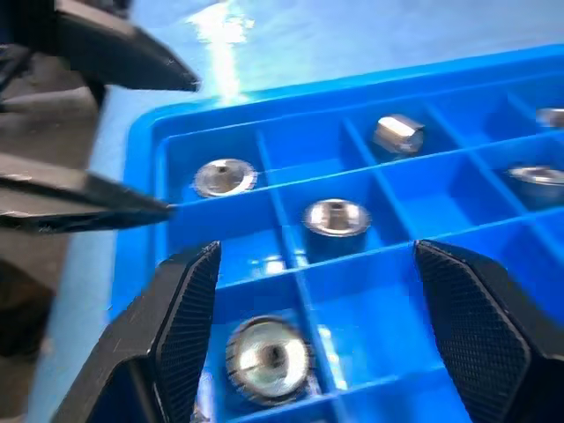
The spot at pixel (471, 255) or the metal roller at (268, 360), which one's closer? The spot at pixel (471, 255) is the nearer one.
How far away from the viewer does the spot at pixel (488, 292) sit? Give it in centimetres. Roughly 7.2 cm.
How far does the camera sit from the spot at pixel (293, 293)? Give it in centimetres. Looks like 16.0 cm.
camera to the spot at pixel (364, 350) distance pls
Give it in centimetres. About 15.8 cm from the camera.
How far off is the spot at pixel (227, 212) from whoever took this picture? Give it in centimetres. Its depth is about 18.3 cm.
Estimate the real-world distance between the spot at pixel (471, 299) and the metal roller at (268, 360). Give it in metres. ~0.091 m
